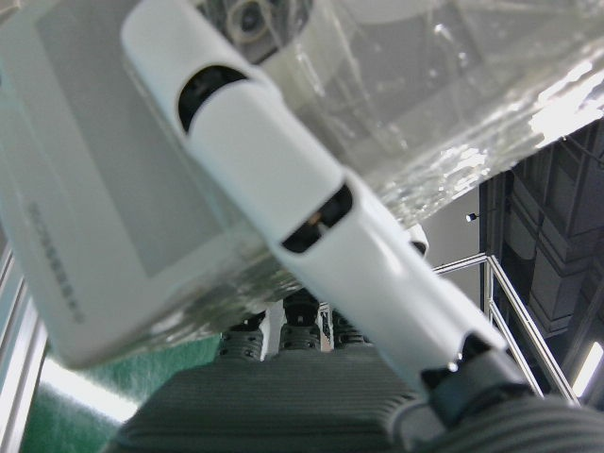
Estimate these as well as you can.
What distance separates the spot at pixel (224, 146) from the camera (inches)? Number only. 3
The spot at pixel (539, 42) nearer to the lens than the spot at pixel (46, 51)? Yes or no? yes
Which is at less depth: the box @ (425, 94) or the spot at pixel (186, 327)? box @ (425, 94)
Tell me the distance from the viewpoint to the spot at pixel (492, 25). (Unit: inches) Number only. 3
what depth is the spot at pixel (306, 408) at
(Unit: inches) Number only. 3
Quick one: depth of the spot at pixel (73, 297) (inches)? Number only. 4
